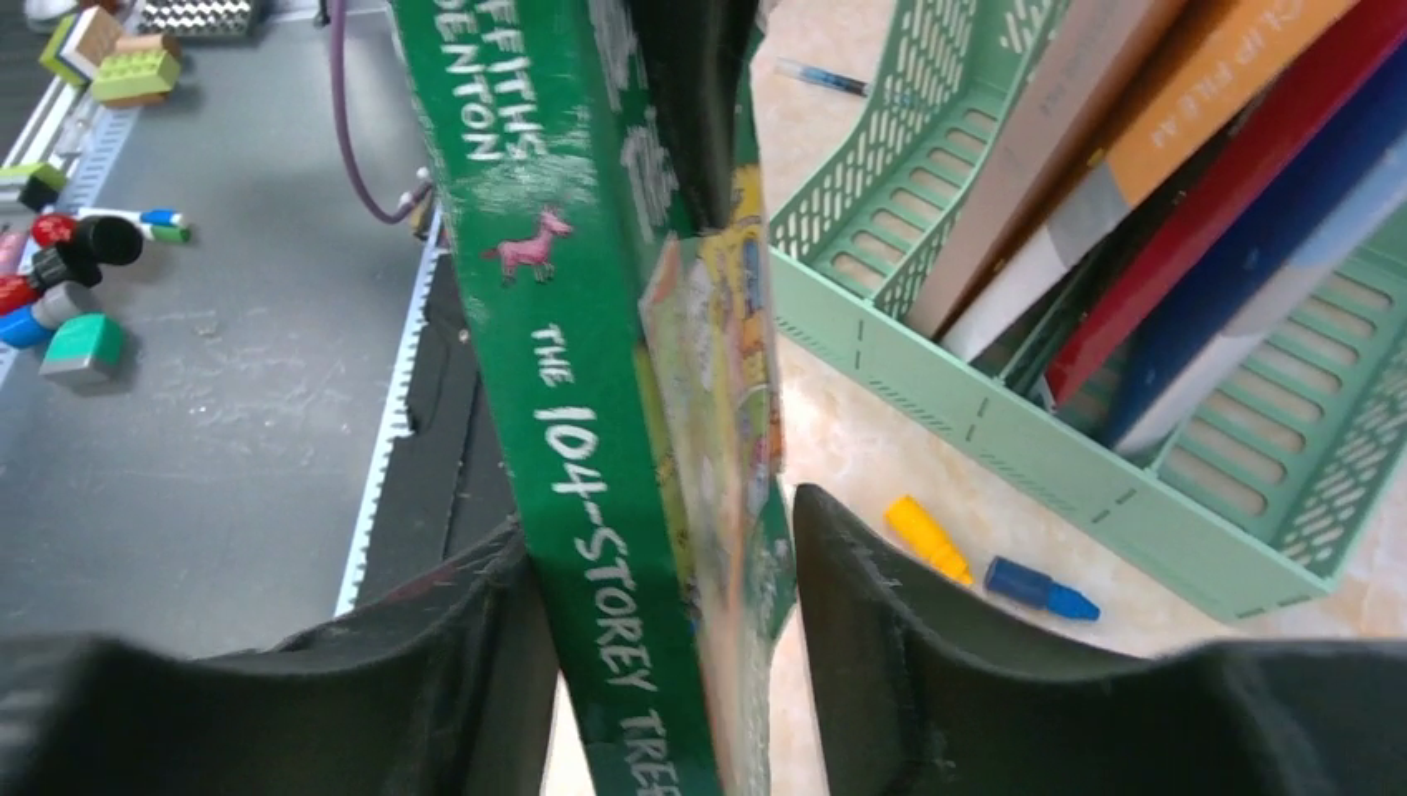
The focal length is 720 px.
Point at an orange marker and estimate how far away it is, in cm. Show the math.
Position in the image: (916, 526)
Edge pixels: (895, 505), (968, 584)
Size in the image = sqrt((968 - 895)**2 + (584 - 505)**2) = 108 px
Physical size ~ 5.8 cm
Distance from the camera = focal length * physical size / size in the image = 720 * 5.8 / 108 = 38.7 cm
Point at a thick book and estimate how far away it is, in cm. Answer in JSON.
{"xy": [1233, 42], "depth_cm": 18.5}
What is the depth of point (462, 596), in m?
0.087
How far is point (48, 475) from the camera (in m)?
0.522
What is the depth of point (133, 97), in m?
0.684
